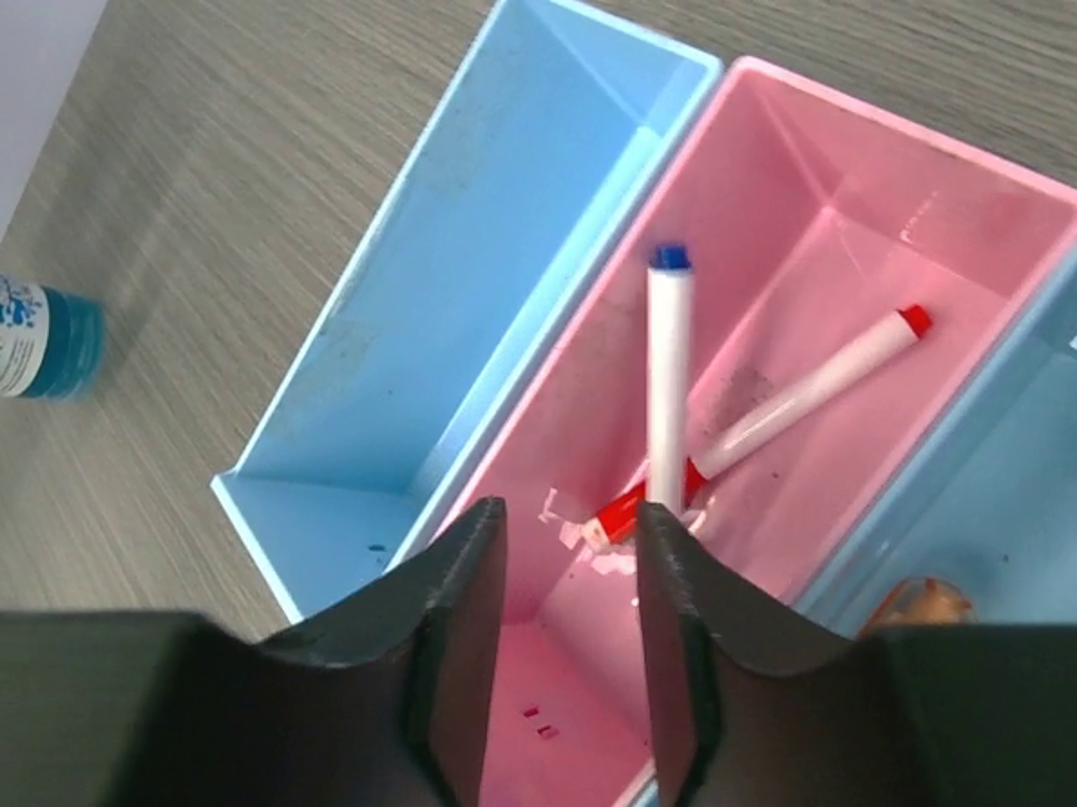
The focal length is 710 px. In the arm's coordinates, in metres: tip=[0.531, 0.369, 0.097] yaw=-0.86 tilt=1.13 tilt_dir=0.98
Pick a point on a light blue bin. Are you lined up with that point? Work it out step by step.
Light blue bin: pixel (1068, 471)
Spot straight below the gripper: (689, 533)
Offset right in the image ≈ 0.095 m
Offset up in the image ≈ 0.013 m
Image right, in the arm's axes = (cos(yaw), sin(yaw)) = (cos(-0.86), sin(-0.86)) = (0.652, -0.758)
Image up, in the arm's axes = (-sin(yaw), cos(yaw)) = (0.758, 0.652)
Move = offset right · image right + offset up · image up = 0.095 · (0.652, -0.758) + 0.013 · (0.758, 0.652) = (0.072, -0.064) m
Goal = tip + move = (0.531, 0.369) + (0.072, -0.064) = (0.603, 0.305) m
Length of the move = √(0.072² + (-0.064)²) = 0.096 m
Lined up (within 0.02 m)? 0.096 ≥ 0.02, so no
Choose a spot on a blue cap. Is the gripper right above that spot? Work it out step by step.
Blue cap: pixel (672, 257)
Spot straight below the gripper: (689, 533)
Offset right in the image ≈ 0.019 m (measured in the arm's xy plane; from this camera angle, the point appears left of the landing spot)
Offset up in the image ≈ 0.060 m
Image right, in the arm's axes = (cos(yaw), sin(yaw)) = (cos(-0.86), sin(-0.86)) = (0.652, -0.758)
Image up, in the arm's axes = (-sin(yaw), cos(yaw)) = (0.758, 0.652)
Move = offset right · image right + offset up · image up = 0.019 · (0.652, -0.758) + 0.060 · (0.758, 0.652) = (0.058, 0.025) m
Goal = tip + move = (0.531, 0.369) + (0.058, 0.025) = (0.589, 0.394) m
Length of the move = √(0.058² + 0.025²) = 0.063 m
Lined up (within 0.02 m)? 0.063 ≥ 0.02, so no
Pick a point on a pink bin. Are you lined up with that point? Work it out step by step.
Pink bin: pixel (851, 218)
Spot straight below the gripper: (689, 533)
Offset right in the image ≈ 0.053 m
Offset up in the image ≈ 0.084 m
Image right, in the arm's axes = (cos(yaw), sin(yaw)) = (cos(-0.86), sin(-0.86)) = (0.652, -0.758)
Image up, in the arm's axes = (-sin(yaw), cos(yaw)) = (0.758, 0.652)
Move = offset right · image right + offset up · image up = 0.053 · (0.652, -0.758) + 0.084 · (0.758, 0.652) = (0.098, 0.015) m
Goal = tip + move = (0.531, 0.369) + (0.098, 0.015) = (0.629, 0.384) m
Length of the move = √(0.098² + 0.015²) = 0.099 m
Lined up (within 0.02 m)? 0.099 ≥ 0.02, so no
